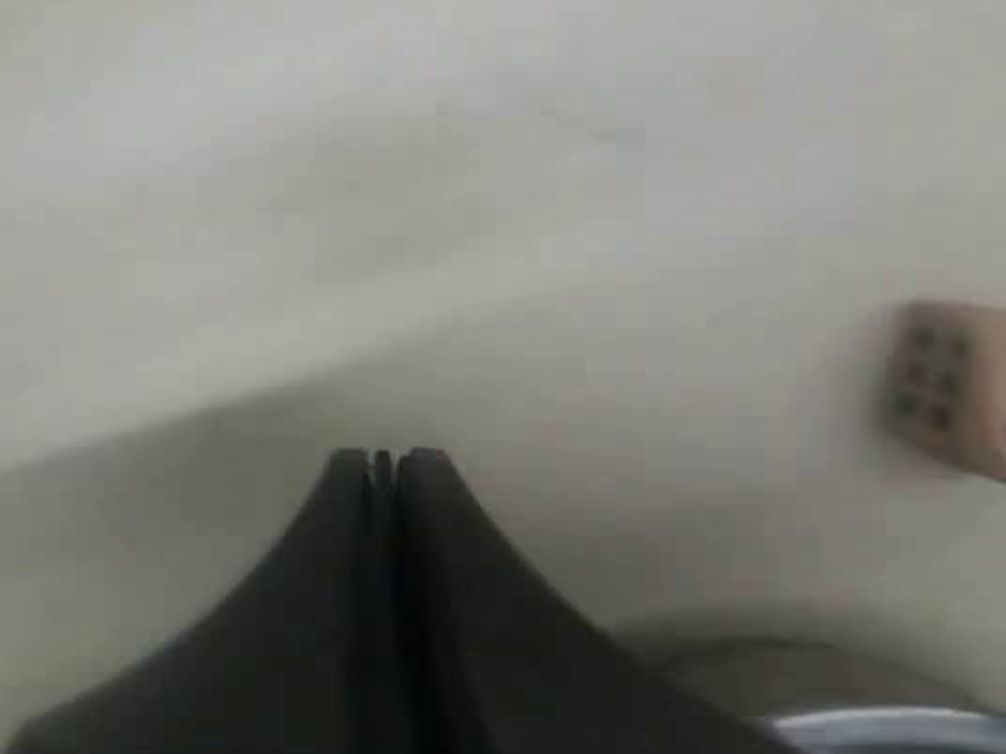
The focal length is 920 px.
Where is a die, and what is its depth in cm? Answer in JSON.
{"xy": [941, 385], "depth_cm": 17.4}
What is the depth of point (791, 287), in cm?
18.5
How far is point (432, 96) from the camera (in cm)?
18.1
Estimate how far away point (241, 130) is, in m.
0.182
